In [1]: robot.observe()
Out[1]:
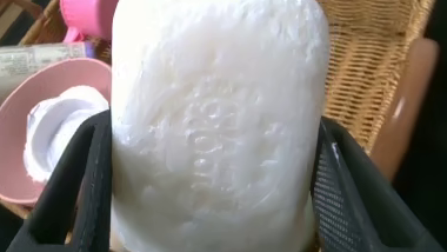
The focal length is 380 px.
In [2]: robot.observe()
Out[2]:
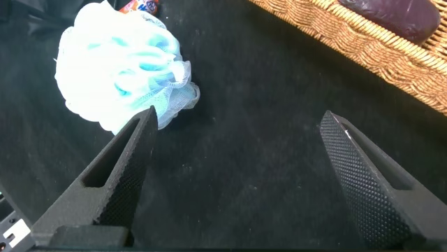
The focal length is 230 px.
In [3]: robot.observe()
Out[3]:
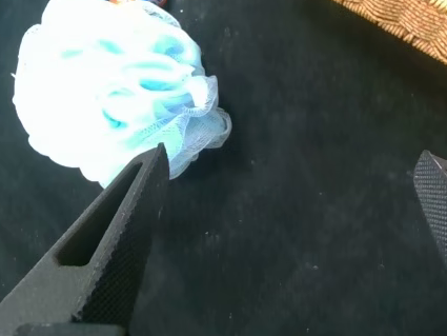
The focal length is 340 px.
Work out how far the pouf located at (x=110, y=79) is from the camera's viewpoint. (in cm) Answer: I'd estimate 21.6 centimetres.
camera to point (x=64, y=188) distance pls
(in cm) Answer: I'd estimate 35.5 centimetres.
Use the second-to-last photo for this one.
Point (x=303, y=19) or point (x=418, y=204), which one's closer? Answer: Point (x=418, y=204) is closest.
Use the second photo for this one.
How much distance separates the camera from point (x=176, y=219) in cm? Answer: Roughly 28.7 centimetres.
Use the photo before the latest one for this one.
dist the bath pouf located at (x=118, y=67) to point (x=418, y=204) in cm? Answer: Close to 22.0 centimetres.
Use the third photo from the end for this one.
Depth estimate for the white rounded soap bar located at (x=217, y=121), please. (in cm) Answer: 11.4 centimetres or so.
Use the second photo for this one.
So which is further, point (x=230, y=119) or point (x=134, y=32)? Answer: The more distant is point (x=230, y=119).
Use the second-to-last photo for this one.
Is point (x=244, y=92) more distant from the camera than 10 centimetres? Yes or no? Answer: Yes.
